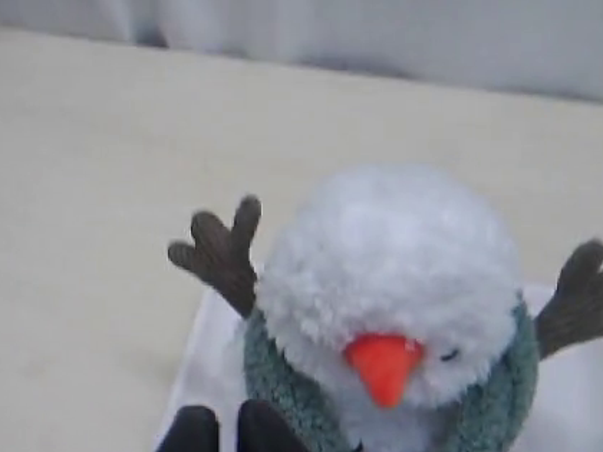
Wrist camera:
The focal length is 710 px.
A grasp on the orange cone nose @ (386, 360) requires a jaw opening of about 26 mm.
